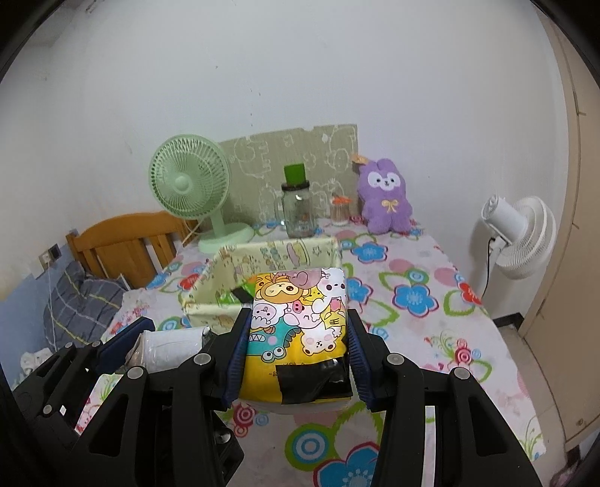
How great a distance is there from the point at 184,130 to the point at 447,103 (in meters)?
0.85

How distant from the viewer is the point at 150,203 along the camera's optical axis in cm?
73.6

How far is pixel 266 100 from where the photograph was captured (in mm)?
554

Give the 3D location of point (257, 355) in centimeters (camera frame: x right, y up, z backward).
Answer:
(-1.8, -4.4, -9.5)

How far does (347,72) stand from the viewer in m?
0.49

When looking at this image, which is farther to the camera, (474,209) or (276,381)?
(474,209)

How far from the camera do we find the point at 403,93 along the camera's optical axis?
0.50 metres

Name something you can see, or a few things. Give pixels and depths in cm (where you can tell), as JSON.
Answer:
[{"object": "white fan", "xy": [521, 236]}, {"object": "yellow cartoon-print pack", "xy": [300, 322], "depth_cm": 10.6}]

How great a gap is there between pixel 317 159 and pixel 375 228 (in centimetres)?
26.8

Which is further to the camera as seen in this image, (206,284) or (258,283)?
(206,284)

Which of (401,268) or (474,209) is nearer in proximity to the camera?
(401,268)

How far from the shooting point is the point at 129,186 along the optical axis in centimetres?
70.3

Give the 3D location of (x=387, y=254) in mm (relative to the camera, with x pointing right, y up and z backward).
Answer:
(195, 6, -480)

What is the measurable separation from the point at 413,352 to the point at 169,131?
2.863 feet

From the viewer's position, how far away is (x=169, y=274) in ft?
1.76

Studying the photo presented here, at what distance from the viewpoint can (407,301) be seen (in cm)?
34.7

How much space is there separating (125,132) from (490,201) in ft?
4.24

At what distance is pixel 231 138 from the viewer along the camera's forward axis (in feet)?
2.03
